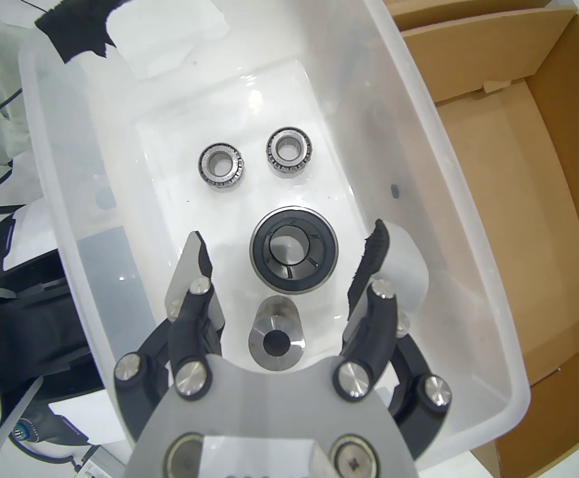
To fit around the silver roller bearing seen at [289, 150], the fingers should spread 0.038 meters.
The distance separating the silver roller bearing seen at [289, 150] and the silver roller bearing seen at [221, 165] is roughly 0.060 meters.
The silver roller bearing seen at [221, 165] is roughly 0.037 meters across.
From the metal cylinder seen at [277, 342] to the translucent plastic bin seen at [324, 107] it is 0.195 meters.
